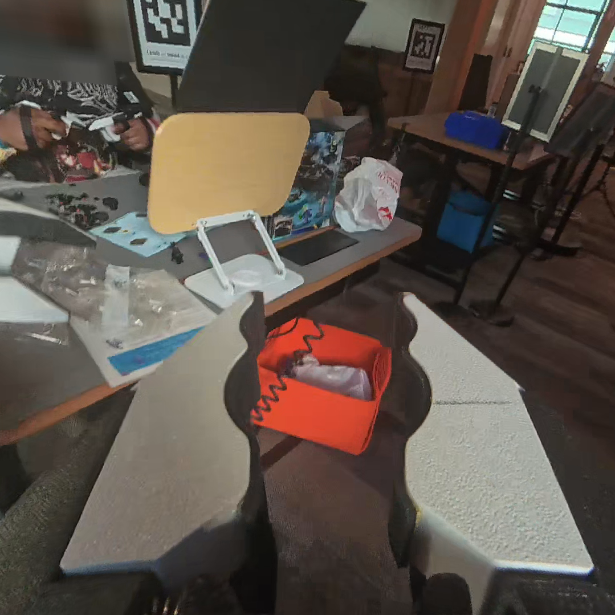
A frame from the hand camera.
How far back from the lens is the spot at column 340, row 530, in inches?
49.5 in.
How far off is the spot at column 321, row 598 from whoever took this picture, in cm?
109.7 cm.
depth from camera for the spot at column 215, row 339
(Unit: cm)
11.1 cm.
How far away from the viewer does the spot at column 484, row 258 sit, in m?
3.114 m.
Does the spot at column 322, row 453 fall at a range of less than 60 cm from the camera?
No.
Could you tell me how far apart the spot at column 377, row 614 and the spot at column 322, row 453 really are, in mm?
506 mm.
